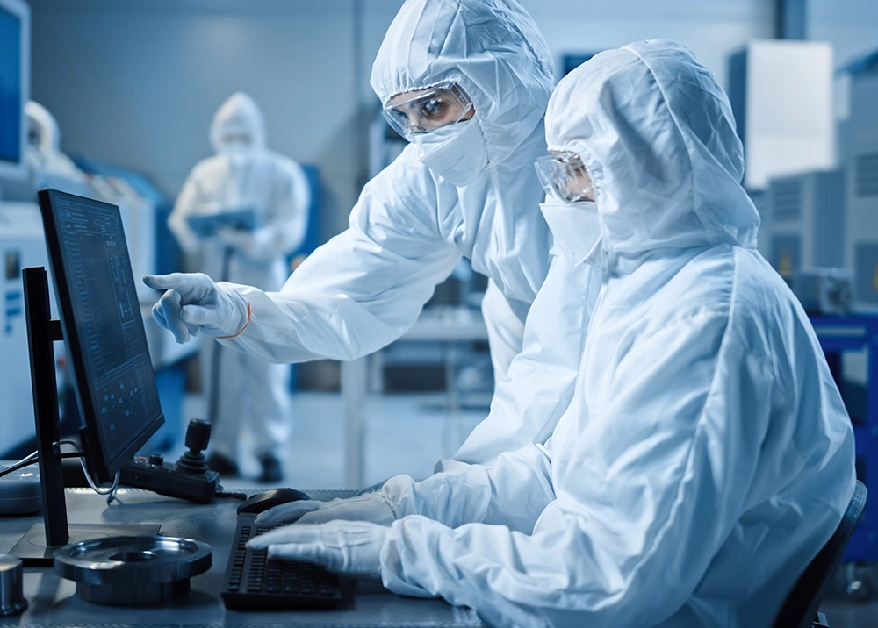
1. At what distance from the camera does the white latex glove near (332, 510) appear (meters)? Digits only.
1.59
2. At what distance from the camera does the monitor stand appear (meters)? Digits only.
1.54
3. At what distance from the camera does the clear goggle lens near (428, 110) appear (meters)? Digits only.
2.03
